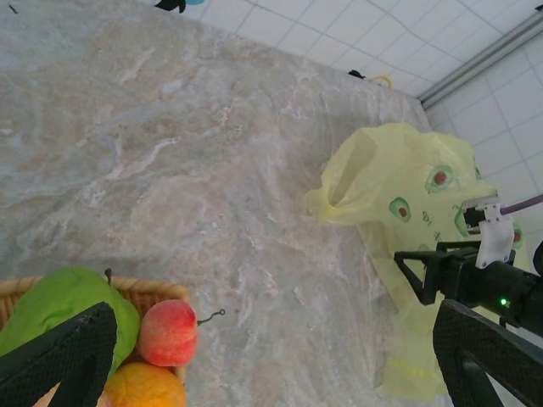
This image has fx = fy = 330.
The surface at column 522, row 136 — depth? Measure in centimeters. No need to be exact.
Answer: 67 centimeters
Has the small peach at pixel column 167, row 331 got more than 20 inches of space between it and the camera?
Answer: no
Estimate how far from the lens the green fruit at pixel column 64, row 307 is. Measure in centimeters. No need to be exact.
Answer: 18 centimeters
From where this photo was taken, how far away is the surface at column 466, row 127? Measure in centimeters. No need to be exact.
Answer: 76 centimeters
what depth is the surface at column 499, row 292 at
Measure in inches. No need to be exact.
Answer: 14 inches
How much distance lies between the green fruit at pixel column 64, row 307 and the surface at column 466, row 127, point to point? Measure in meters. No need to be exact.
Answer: 0.84 meters
